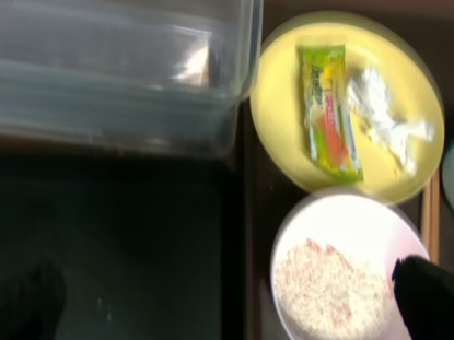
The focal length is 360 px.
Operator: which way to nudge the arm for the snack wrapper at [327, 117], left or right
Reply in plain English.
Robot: I'd say right.
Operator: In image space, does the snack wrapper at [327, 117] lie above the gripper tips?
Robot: Yes.
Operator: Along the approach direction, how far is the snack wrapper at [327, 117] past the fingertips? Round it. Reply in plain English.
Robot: About 23 cm.
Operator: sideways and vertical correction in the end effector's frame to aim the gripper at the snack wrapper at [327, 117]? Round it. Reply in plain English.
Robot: Move 9 cm to the right and 4 cm down.
